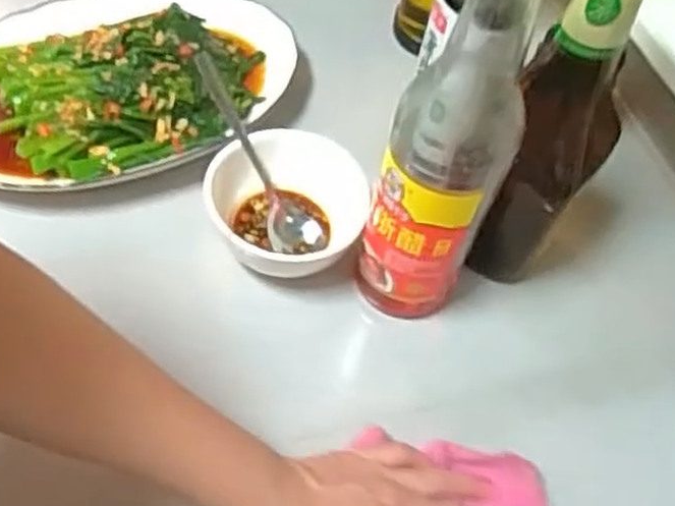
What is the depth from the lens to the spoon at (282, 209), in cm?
56.8
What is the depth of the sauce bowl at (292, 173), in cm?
56.7
